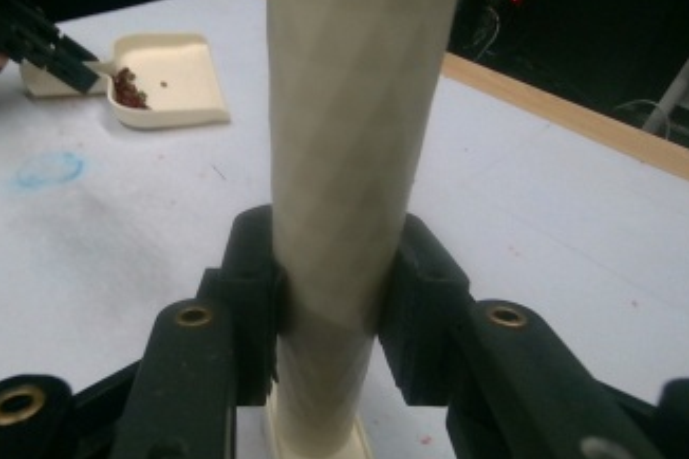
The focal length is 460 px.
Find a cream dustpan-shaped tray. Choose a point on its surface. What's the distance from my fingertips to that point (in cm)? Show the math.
Where the fingertips would meet: at (322, 257), depth: about 11.2 cm
Cream dustpan-shaped tray: at (168, 58), depth: about 50.4 cm
Ahead = object depth - fingertip depth = 50.4 - 11.2 = 39.2 cm
Right of the fingertips: about -13.9 cm
Down from the fingertips: about -19.6 cm
Distance = sqrt(ahead^2 + right^2 + down^2) = sqrt(39.2^2 + (-13.9)^2 + (-19.6)^2) = 46.0 cm
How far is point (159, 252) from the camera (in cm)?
29.8
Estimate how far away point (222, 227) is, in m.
0.32
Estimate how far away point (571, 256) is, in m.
0.31
